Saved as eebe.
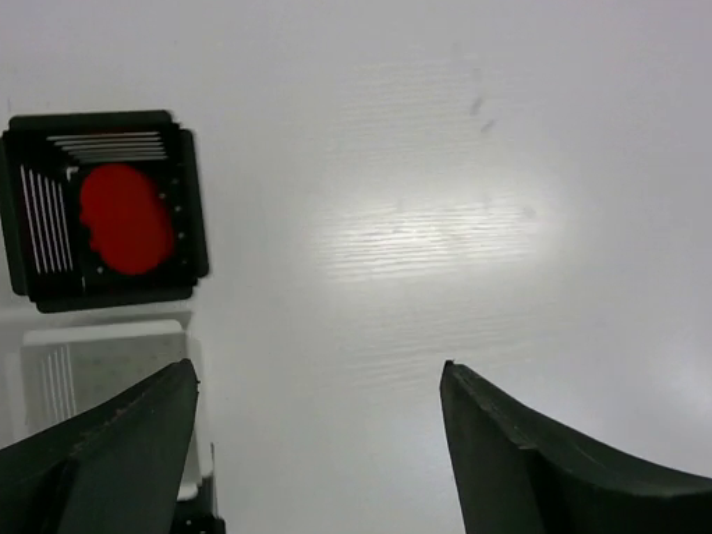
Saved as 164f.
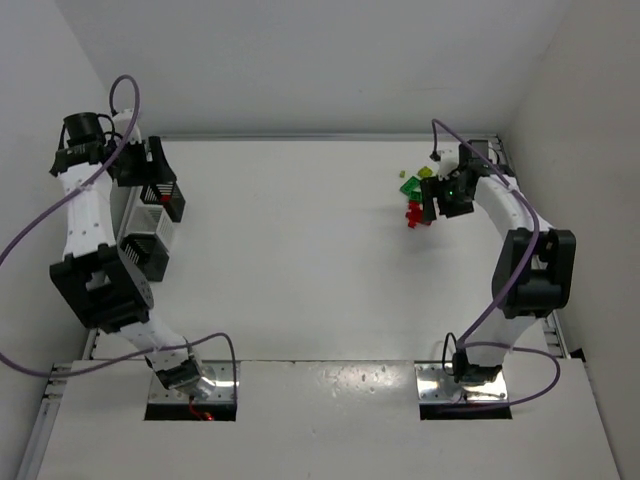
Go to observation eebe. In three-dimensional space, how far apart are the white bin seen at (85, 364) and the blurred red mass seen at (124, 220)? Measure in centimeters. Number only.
8.5
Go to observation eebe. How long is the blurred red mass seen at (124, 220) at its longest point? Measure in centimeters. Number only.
6.1
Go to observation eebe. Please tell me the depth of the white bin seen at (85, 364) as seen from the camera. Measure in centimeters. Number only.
25.9
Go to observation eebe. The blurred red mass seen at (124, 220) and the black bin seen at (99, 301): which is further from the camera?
blurred red mass
